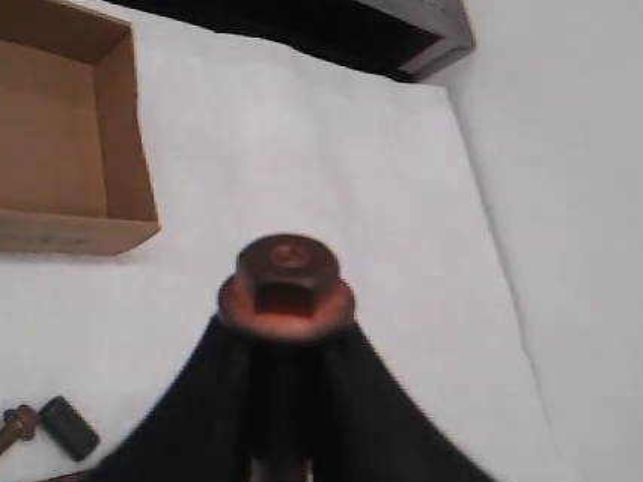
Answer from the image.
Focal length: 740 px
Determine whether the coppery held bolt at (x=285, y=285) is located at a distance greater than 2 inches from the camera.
yep
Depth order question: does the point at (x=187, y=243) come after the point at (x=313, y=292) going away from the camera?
yep
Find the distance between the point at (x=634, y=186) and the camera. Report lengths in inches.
about 28.5 inches
